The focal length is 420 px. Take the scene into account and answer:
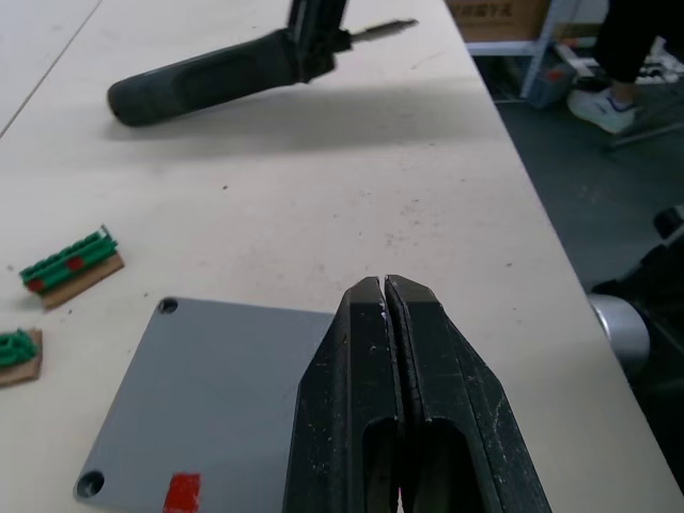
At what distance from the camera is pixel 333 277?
0.778 ft

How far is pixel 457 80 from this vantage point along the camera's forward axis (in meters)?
0.372

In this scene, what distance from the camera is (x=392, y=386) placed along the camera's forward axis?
6.1 centimetres

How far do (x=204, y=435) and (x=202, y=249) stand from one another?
139 millimetres

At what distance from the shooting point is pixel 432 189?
0.280 meters

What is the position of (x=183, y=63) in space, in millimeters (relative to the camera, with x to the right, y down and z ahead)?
(-117, -140, 306)

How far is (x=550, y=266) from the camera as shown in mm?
243

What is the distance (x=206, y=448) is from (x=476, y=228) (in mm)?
198

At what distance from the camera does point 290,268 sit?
24.0cm

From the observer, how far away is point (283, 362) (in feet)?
0.473

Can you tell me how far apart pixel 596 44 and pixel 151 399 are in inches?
61.23

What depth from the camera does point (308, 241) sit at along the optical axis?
0.251m

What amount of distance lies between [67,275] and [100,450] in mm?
131

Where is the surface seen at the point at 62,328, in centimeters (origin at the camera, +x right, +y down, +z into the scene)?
(-14.5, 3.9, 21.6)

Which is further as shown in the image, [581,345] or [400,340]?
[581,345]

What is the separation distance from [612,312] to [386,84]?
263mm

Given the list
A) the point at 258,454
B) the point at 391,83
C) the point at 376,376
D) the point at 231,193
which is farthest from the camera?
the point at 391,83

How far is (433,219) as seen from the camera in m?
0.265

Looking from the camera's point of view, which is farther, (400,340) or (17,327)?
(17,327)

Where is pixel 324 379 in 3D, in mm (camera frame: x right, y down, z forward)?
(-3, 19, 65)

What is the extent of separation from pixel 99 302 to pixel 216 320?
110 mm

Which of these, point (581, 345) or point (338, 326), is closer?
point (338, 326)

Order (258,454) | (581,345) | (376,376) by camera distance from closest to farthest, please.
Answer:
1. (376,376)
2. (258,454)
3. (581,345)
